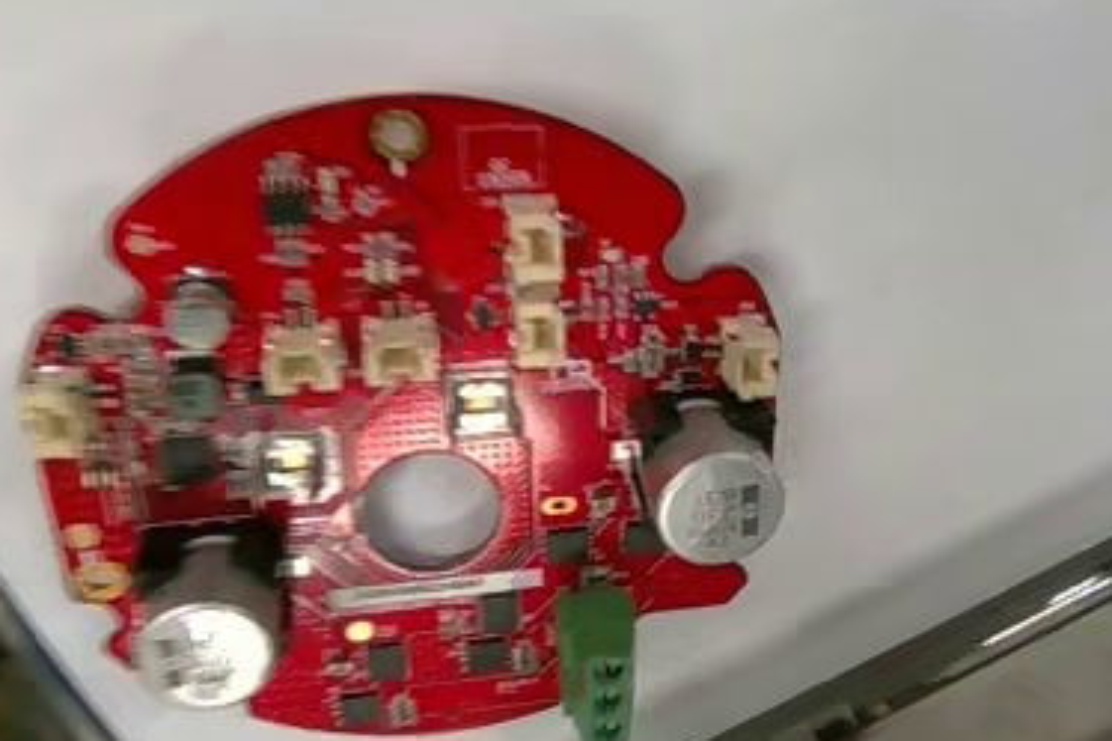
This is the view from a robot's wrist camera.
How wide is the round red board at 402,424 where the fingers would close on it, in mm?

89

Give the depth of the round red board at 402,424 relative to the camera. (in mm)

145

